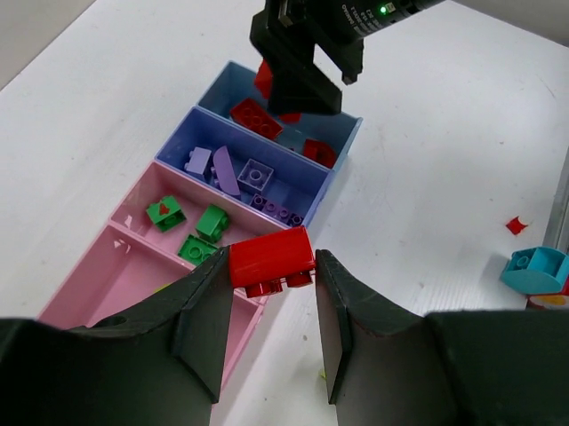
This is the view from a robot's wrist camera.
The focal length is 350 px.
The spot at pixel column 123, row 182 lies at roughly 16.2 in from the camera.
The spot at pixel column 140, row 293 lies at roughly 14.4 in from the camera.
Measured in 3D, the distance from the spot at pixel column 123, row 182 to the spot at pixel column 217, row 222 is 5.5 in.
The estimated depth of the spot at pixel column 116, row 271 from the camera is 14.5 in.
The distance from the camera to the spot at pixel column 176, row 39 comes out to 19.3 in.
The spot at pixel column 115, row 150 lies at roughly 16.8 in from the camera.
The spot at pixel column 217, row 222 is at a depth of 14.4 in.
Seen from the camera, the spot at pixel column 214, row 378 lies at a depth of 4.1 in.
